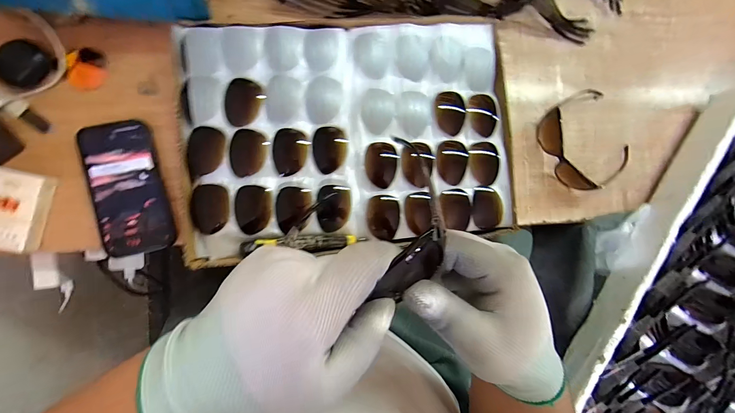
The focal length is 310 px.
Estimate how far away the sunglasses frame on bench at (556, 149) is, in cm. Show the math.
Opposite edges: (561, 100), (604, 187)
Physical size across the view ≈ 15.0 cm
Size in pixels = √((604 − 561)² + (187 − 100)²) = 97 px
Depth = focal length × physical size ÷ size in pixels = 310 × 15.0 ÷ 97 = 47.9 cm
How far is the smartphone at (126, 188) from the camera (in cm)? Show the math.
Opposite edges: (110, 122), (143, 253)
Physical size across the view ≈ 16.9 cm
Size in pixels = √((143 − 110)² + (253 − 122)²) = 135 px
Depth = focal length × physical size ÷ size in pixels = 310 × 16.9 ÷ 135 = 38.8 cm
